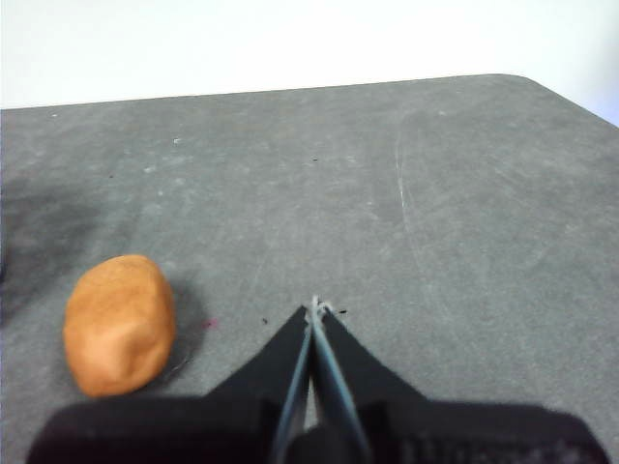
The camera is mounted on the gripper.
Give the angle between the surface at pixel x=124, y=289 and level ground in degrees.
10°
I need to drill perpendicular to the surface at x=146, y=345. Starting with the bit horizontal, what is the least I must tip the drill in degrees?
15°
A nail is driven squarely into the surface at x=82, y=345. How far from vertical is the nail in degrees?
44°
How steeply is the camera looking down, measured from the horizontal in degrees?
34°
